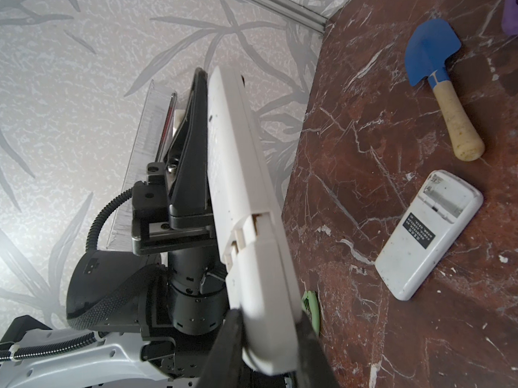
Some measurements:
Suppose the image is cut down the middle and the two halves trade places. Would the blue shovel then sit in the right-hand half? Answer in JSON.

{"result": "no"}

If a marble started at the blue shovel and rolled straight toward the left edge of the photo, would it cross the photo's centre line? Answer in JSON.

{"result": "yes"}

